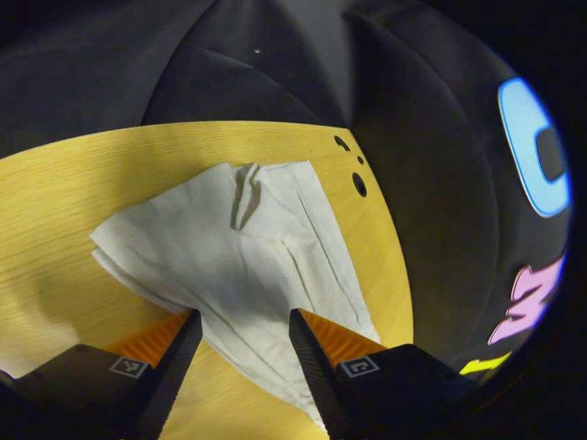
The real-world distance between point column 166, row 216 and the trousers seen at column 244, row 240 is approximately 0.06 m.
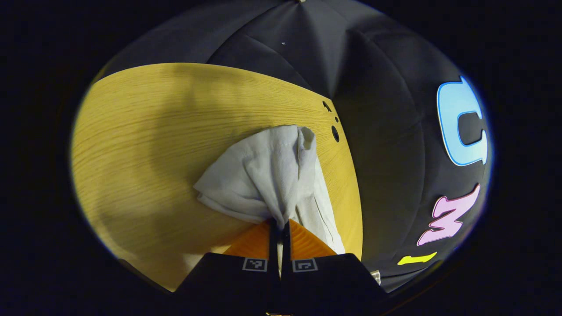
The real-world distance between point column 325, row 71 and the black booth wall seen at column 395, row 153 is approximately 0.39 m.
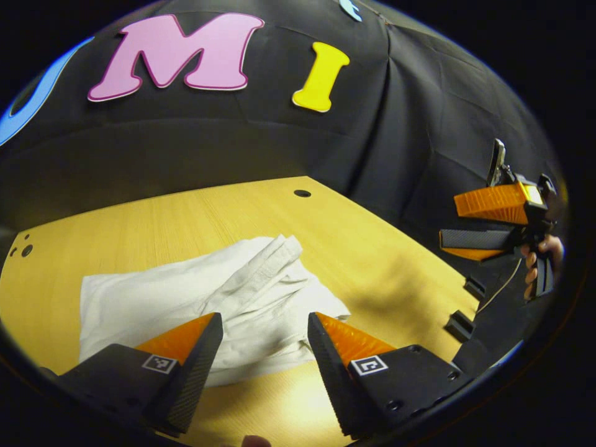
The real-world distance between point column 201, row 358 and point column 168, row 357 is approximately 0.02 m.
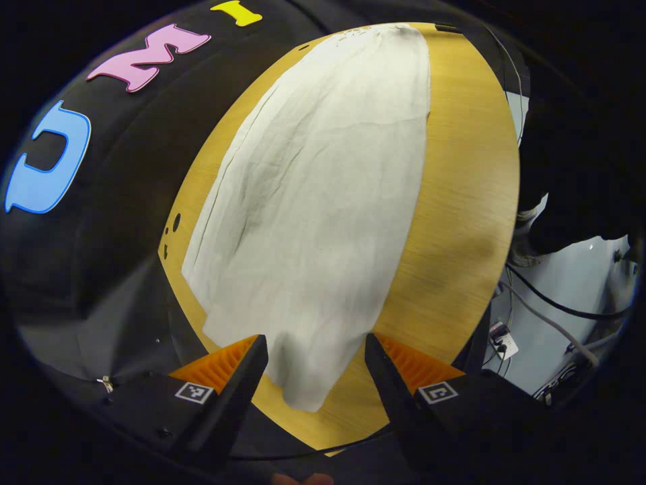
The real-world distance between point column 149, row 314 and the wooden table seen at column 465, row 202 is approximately 0.78 m.
